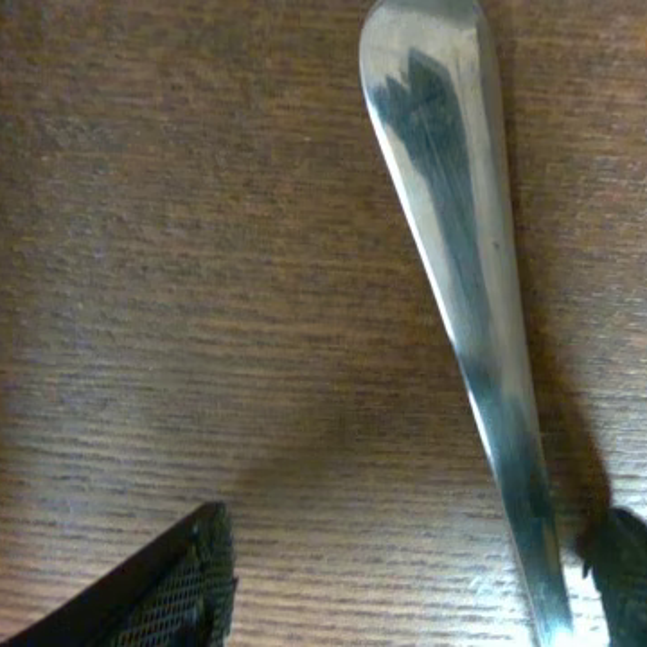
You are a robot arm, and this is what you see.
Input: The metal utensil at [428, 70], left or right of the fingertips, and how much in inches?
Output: Right by 0.1 in.
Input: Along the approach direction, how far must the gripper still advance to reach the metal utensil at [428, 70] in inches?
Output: About 0.7 in.
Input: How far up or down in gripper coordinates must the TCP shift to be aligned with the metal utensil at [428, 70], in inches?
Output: Up by 2.7 in.
